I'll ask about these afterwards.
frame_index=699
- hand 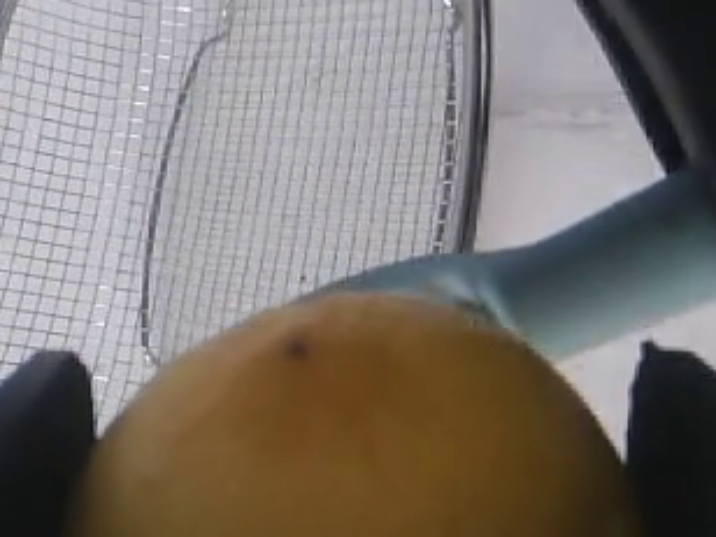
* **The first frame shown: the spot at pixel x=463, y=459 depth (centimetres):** 9.4
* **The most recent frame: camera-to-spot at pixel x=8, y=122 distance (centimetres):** 41.2
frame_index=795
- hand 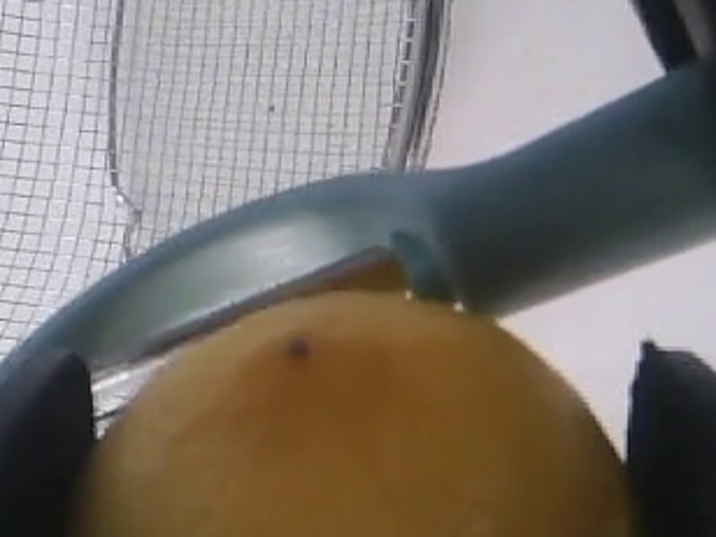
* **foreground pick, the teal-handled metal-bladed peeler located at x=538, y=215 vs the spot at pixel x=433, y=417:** spot at pixel x=433, y=417
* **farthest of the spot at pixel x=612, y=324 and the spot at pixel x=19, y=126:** spot at pixel x=19, y=126
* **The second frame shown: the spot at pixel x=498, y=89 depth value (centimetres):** 32.5
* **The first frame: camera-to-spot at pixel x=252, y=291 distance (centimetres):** 39.6
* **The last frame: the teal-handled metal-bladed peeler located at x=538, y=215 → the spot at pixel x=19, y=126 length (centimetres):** 31.2
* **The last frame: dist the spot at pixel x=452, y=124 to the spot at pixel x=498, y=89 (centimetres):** 1.8
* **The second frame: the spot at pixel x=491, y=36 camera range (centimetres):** 32.6
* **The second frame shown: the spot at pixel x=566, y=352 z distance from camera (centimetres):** 31.4
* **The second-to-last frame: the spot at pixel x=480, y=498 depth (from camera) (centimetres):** 9.3
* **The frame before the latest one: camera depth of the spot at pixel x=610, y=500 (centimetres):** 10.1
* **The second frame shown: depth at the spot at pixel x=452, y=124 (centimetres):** 33.4
